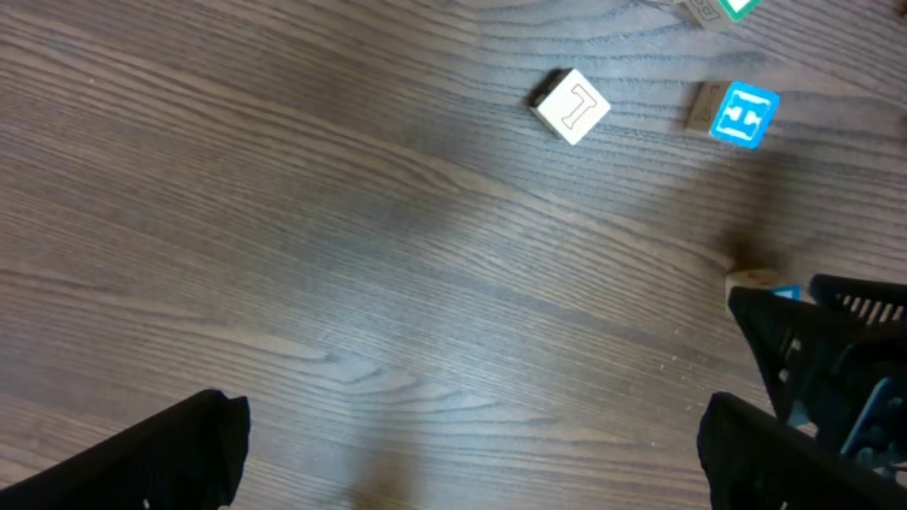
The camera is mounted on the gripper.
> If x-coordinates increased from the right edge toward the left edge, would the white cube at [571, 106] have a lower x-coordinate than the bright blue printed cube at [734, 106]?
no
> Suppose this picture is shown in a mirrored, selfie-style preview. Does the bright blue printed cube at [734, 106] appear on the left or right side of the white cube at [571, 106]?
left
